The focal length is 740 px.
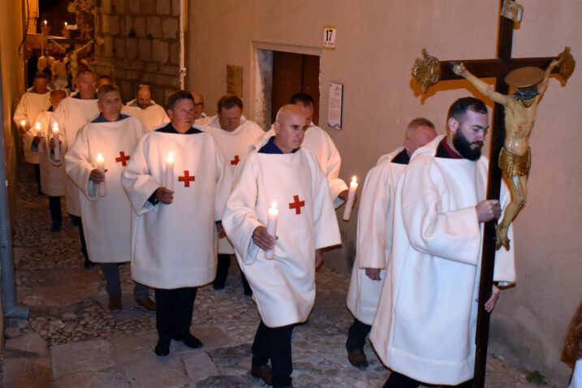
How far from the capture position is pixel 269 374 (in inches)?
212

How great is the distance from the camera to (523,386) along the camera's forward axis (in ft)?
18.4

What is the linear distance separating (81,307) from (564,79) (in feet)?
16.0

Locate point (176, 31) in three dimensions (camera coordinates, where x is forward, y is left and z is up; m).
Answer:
(12.21, 1.88, 2.68)

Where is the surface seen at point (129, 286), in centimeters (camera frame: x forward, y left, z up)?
(767, 167, -96)

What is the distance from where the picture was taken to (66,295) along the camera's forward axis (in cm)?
735

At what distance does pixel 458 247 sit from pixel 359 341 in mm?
2081

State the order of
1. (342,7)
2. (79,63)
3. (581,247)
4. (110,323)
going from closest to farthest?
(581,247)
(110,323)
(342,7)
(79,63)

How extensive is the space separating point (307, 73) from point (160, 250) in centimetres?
405

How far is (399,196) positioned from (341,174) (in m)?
3.92

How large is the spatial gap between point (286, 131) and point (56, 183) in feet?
17.6

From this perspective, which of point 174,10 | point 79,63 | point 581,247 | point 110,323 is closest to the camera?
point 581,247

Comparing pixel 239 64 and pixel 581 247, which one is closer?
pixel 581 247

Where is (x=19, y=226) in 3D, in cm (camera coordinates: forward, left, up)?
(986, 361, -44)

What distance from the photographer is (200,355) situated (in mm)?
5941

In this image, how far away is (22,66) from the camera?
615 inches

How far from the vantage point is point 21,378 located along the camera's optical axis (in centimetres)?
557

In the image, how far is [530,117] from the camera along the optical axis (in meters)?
3.71

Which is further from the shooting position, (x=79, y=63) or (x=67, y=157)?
(x=79, y=63)

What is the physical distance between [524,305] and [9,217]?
4334 mm

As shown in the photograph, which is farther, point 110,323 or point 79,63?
point 79,63

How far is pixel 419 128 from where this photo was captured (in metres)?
5.32

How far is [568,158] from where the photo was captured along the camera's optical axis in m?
5.34
